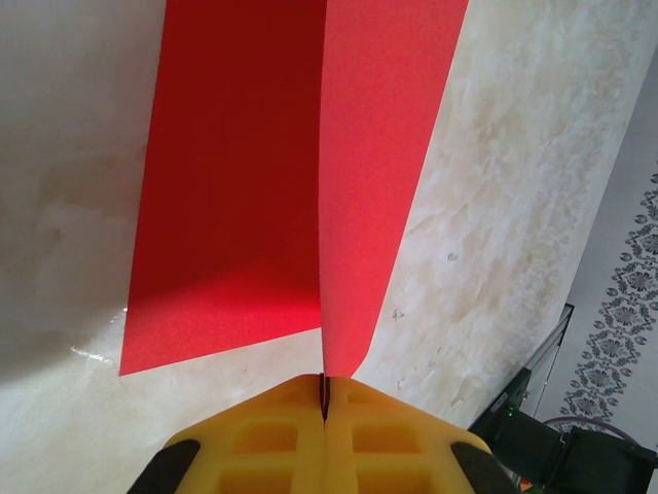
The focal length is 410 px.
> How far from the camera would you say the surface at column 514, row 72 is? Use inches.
The surface at column 514, row 72 sits about 8.4 in away.
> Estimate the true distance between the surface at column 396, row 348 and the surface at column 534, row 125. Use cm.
Roughly 17.0 cm.
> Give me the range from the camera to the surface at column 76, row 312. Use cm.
Its depth is about 8.9 cm.
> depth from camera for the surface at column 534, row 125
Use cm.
Depth: 25.9 cm.
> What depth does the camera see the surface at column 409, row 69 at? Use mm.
141 mm, roughly.
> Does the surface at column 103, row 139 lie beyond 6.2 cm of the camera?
Yes
